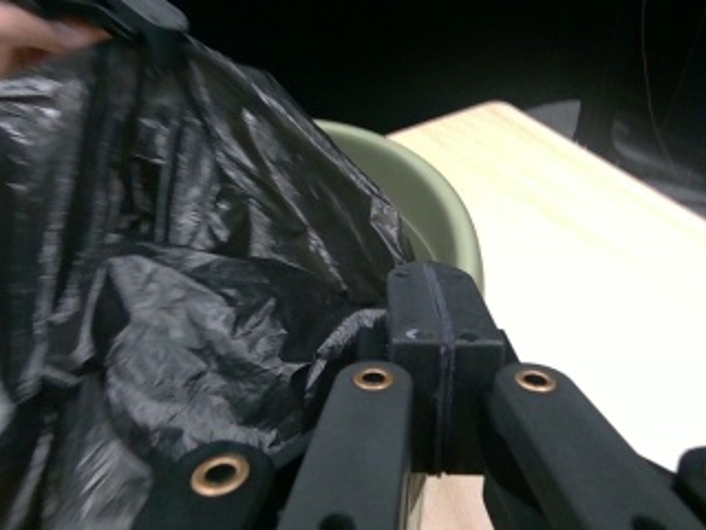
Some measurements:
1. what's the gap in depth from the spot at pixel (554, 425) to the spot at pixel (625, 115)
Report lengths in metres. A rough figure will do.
Something like 1.42 metres.
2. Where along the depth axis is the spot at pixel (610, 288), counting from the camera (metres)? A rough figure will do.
That's 0.39 metres.
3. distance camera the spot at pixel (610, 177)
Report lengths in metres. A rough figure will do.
I'd estimate 0.49 metres.
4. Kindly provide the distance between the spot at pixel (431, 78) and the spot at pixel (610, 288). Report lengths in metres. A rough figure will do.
Just about 1.08 metres.
